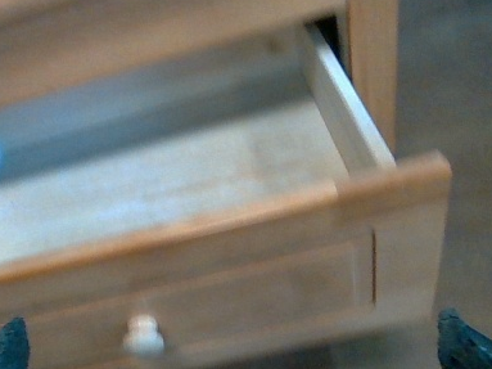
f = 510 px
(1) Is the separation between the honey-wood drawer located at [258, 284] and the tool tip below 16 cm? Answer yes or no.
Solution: No
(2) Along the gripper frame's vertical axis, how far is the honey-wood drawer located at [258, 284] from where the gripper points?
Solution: Down: 11.7 cm
